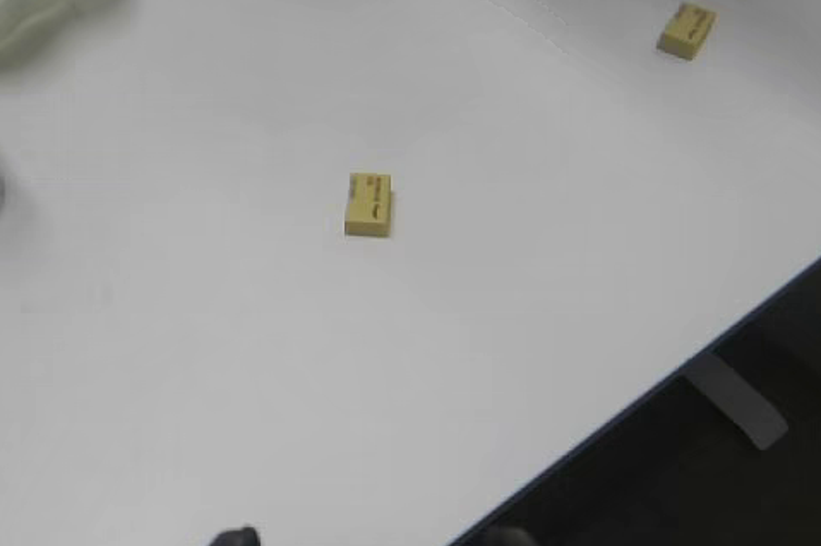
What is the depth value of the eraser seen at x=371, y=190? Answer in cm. roughly 42.1 centimetres
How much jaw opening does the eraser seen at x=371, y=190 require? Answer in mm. roughly 21 millimetres
